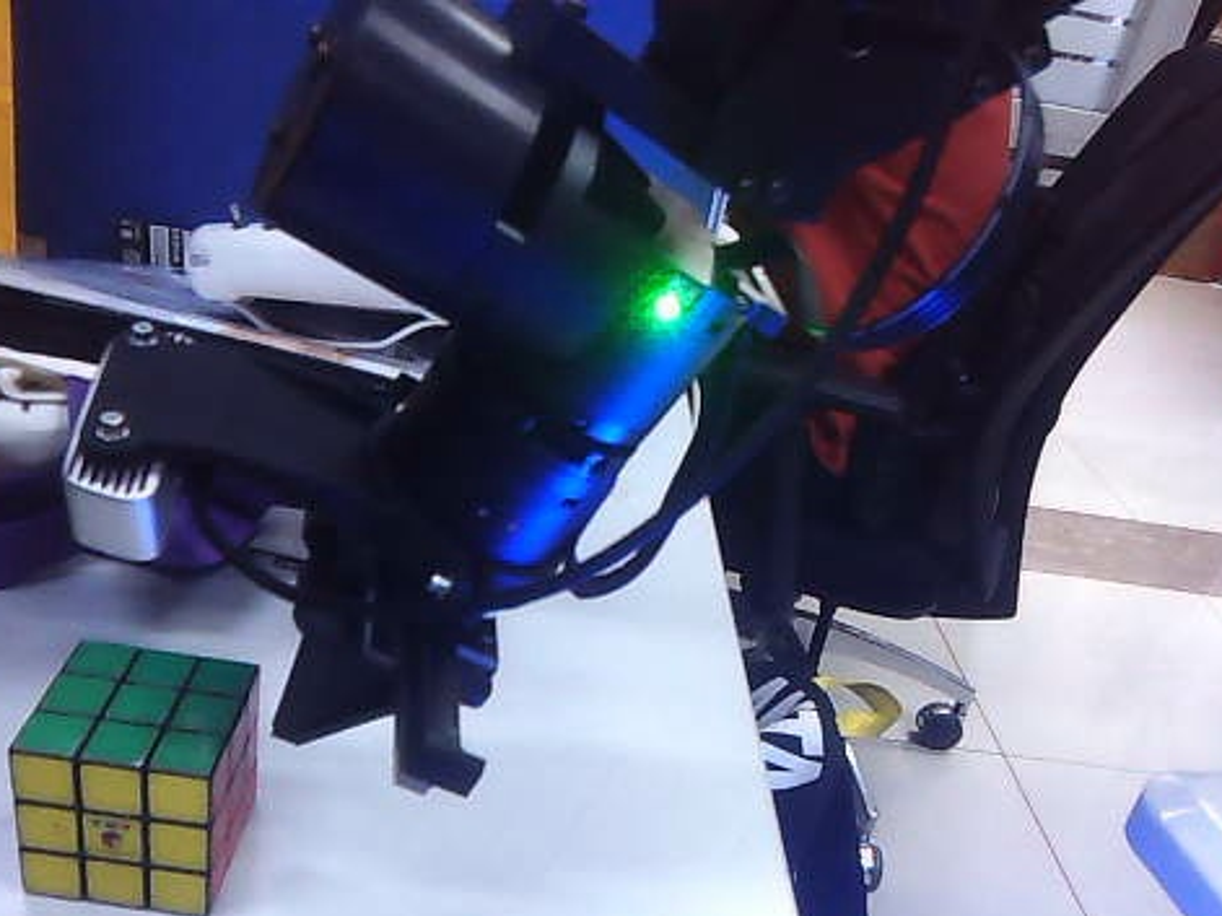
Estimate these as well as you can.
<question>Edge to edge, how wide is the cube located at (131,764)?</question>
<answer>About 7.5 cm</answer>
